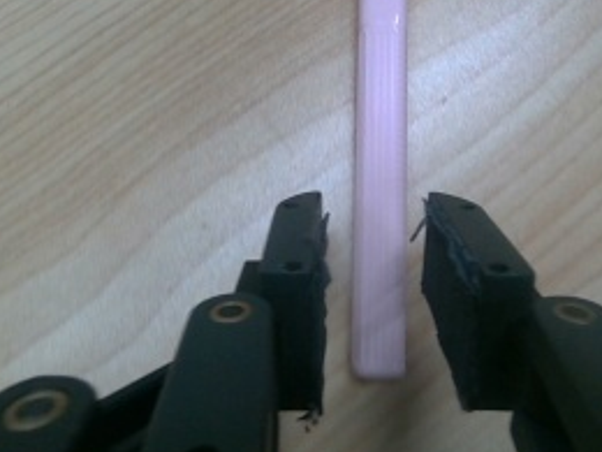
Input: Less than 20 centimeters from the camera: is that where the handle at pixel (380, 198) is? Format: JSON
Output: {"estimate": true}
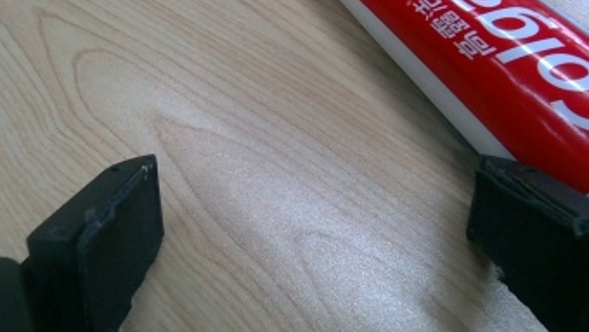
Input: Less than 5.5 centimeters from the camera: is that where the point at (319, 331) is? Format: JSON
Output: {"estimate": false}
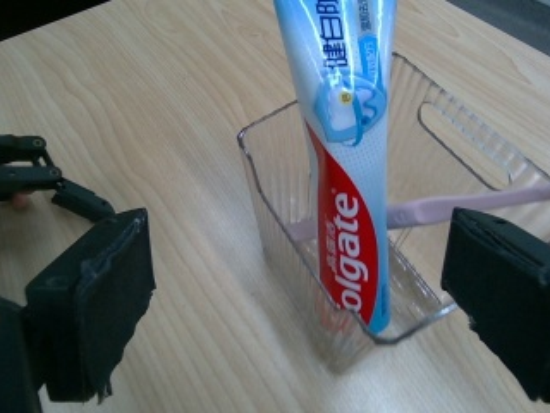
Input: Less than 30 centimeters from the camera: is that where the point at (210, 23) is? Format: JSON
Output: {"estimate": false}
